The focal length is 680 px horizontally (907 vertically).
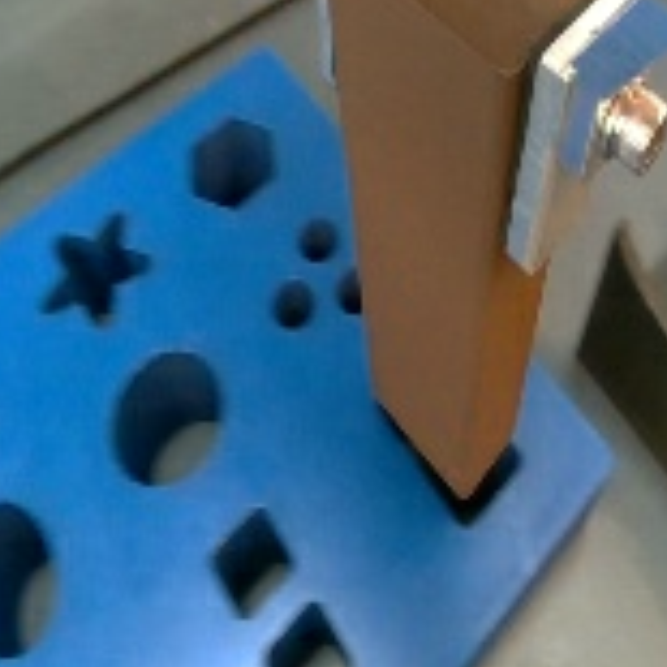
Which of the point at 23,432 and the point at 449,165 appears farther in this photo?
the point at 23,432

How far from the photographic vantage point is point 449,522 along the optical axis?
0.788 feet

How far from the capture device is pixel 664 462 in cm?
28.7

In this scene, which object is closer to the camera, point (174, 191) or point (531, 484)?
point (531, 484)

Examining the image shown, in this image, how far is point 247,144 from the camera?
0.338 m

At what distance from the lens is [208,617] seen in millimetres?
236

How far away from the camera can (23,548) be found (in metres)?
0.286

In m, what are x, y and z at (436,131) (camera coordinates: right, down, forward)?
(0.020, -0.030, 0.130)

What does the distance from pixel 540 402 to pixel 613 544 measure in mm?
67

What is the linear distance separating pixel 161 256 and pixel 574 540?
0.199 m

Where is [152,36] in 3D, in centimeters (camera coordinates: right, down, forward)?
(-10.7, -13.3, 40.5)

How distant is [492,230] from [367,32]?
0.129ft

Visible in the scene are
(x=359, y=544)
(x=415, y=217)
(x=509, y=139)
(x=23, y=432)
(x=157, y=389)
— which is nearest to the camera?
(x=509, y=139)

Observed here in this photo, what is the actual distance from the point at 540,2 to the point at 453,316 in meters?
0.067

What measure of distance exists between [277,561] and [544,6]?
216mm

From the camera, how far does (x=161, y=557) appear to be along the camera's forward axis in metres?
0.246

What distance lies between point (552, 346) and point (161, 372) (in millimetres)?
179

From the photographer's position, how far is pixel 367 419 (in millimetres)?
258

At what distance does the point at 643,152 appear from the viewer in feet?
0.347

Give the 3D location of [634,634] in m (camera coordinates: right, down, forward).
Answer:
(0.121, 0.091, 0.265)

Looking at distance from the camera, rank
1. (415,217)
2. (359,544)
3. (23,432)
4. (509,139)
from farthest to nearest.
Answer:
(23,432), (359,544), (415,217), (509,139)

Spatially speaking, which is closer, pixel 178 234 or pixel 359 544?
pixel 359 544

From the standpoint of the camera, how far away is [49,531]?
0.254m
